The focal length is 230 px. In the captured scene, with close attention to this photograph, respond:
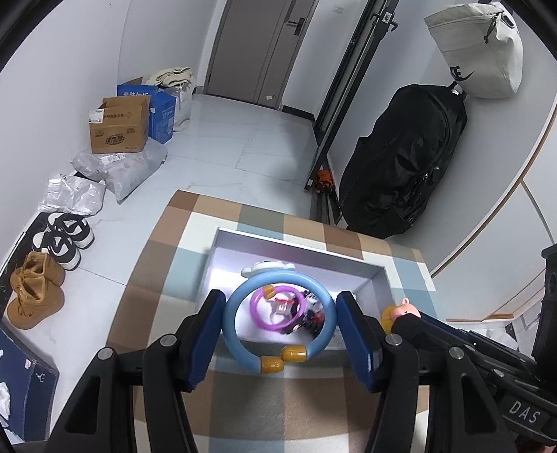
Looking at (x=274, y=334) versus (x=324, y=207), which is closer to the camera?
(x=274, y=334)

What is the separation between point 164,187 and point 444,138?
101.2 cm

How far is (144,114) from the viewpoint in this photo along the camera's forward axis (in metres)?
0.779

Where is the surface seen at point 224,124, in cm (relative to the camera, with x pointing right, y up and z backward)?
(-39.9, 77.0, -155.8)

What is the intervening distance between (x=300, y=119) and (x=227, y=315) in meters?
2.388

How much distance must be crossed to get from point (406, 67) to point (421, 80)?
167 mm

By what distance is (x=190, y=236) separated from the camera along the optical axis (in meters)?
0.256

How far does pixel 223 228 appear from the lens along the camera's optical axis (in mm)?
198

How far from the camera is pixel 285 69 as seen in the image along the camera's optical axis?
1.893 m

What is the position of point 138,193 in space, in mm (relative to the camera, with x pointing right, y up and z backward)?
(-596, 149, -838)

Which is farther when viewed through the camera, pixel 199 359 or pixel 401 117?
pixel 401 117

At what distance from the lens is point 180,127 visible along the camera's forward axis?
131.0 centimetres

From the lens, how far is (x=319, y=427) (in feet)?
0.467

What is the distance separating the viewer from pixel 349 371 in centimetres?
19.2

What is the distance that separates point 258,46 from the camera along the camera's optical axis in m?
1.724

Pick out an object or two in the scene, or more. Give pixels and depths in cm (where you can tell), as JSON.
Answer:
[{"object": "pink pig-shaped trinket", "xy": [406, 309], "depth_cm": 11.5}, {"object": "open white box", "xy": [376, 274], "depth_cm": 23.6}, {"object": "light blue bangle", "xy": [237, 345]}, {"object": "purple ring", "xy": [257, 319]}, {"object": "black bag", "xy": [402, 161], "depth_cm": 43.2}]

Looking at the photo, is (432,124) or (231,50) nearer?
(432,124)

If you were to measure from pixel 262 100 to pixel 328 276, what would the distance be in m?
2.363
